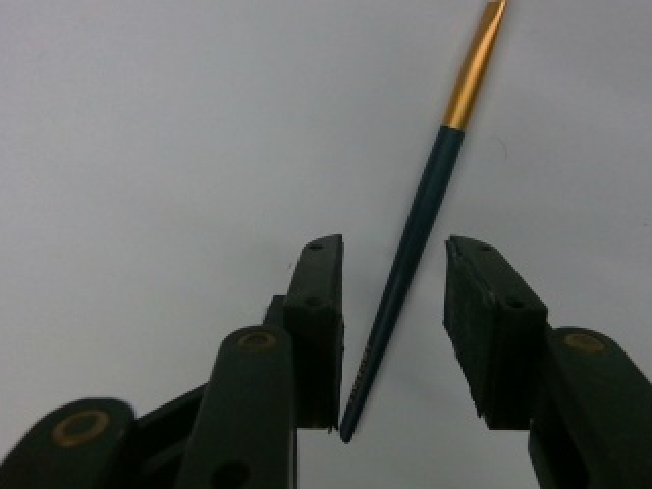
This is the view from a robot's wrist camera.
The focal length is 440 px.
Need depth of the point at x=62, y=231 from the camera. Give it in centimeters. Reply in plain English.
Seen from the camera, the point at x=62, y=231 lies at a depth of 15.3 cm.

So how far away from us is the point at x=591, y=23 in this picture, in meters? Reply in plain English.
The estimated depth of the point at x=591, y=23 from the camera is 0.114 m.

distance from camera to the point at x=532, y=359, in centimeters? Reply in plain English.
The depth of the point at x=532, y=359 is 7.1 cm.

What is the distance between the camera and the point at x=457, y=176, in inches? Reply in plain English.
The point at x=457, y=176 lies at roughly 5.0 in from the camera.

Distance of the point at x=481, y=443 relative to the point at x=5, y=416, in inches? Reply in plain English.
The point at x=481, y=443 lies at a distance from the point at x=5, y=416 of about 6.8 in.

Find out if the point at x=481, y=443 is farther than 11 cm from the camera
yes

